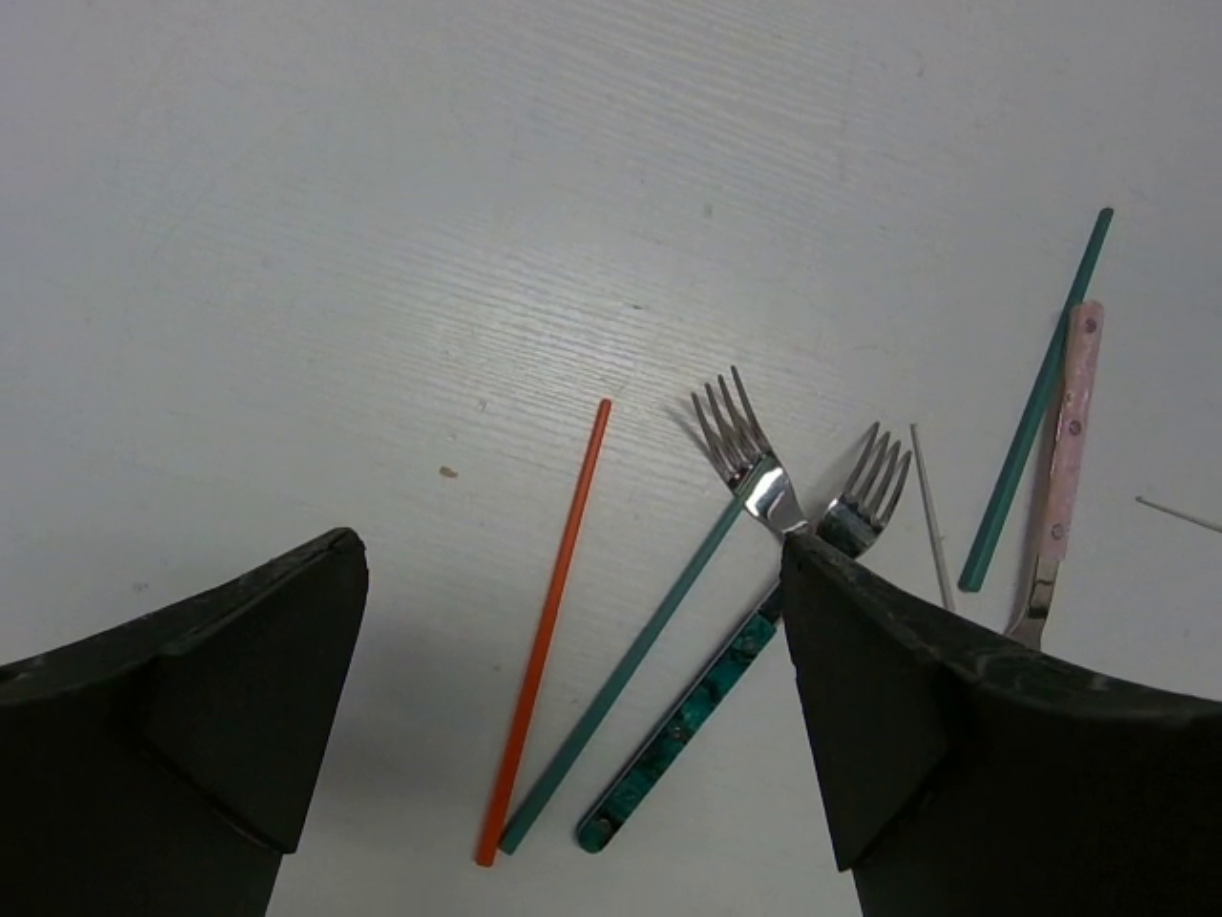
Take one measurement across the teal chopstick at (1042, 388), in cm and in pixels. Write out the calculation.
True size ≈ 18.8 cm
Edge pixels: (966, 591), (1111, 209)
Size in pixels = √((1111 − 966)² + (591 − 209)²) = 409 px
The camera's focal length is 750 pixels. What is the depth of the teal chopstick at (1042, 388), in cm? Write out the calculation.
Depth = focal length × true size / size in pixels = 750 × 18.8 / 409 = 34.5 cm
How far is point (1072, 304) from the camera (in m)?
0.34
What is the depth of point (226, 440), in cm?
28.2
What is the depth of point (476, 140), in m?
0.30
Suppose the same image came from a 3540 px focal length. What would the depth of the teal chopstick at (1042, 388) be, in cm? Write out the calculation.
Depth = focal length × true size / size in pixels = 3540 × 18.8 / 409 = 162.7 cm
